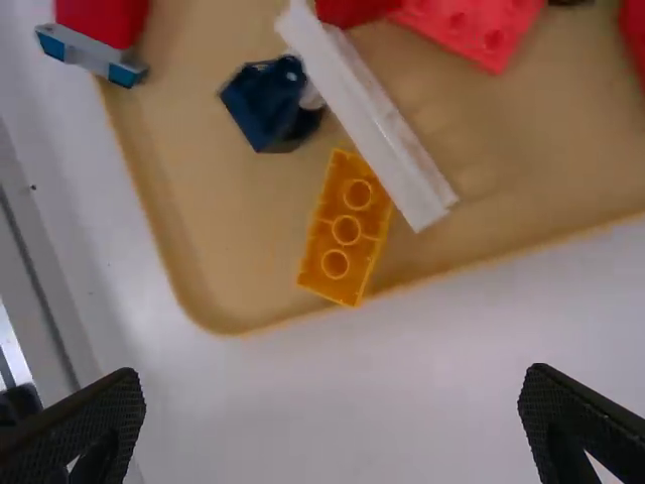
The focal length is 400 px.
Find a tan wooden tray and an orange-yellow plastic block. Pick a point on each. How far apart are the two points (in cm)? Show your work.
Tan wooden tray: at (190, 292), depth ≈ 22.1 cm
Orange-yellow plastic block: at (347, 226), depth ≈ 17.4 cm
Offset across the image ≈ 9.3 cm
Depth offset = 22.1 - 17.4 = 4.7 cm
Total distance = √(offset across the image² + depth offset²) = √(9.3² + 4.7²) = 10.4 cm
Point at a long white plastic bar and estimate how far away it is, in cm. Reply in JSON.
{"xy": [372, 122], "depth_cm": 14.5}
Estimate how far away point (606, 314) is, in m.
0.17
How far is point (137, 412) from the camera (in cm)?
9.3
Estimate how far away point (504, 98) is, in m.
0.17
